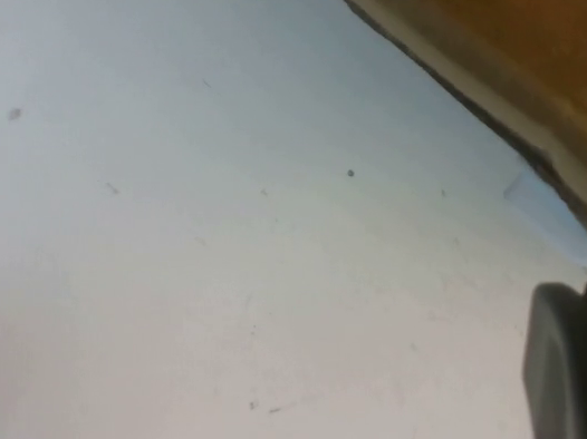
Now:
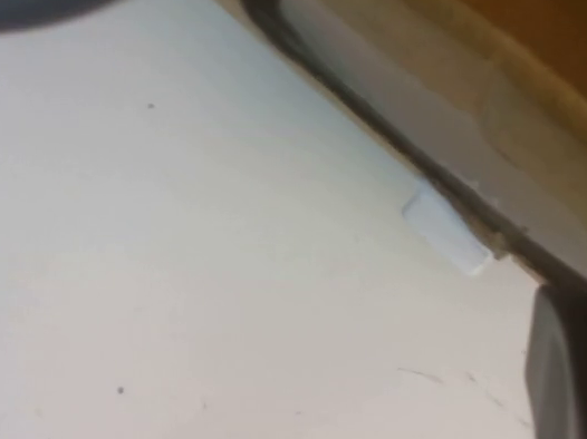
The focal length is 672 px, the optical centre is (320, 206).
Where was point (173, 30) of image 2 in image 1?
out of view
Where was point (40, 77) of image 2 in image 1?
out of view
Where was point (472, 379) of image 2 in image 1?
out of view
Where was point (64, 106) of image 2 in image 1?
out of view
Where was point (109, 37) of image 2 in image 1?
out of view
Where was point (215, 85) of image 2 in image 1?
out of view
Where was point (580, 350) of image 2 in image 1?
on the gripper
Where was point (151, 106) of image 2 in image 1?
out of view
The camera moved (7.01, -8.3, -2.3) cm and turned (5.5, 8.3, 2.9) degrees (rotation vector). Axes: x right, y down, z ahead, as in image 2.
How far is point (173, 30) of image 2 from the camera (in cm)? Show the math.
Match in image 1: out of view, so can't triangulate
Depth by eye ≈ 41.8 cm
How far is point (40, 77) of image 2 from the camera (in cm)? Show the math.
Match in image 1: out of view, so can't triangulate
Depth by eye ≈ 41.8 cm
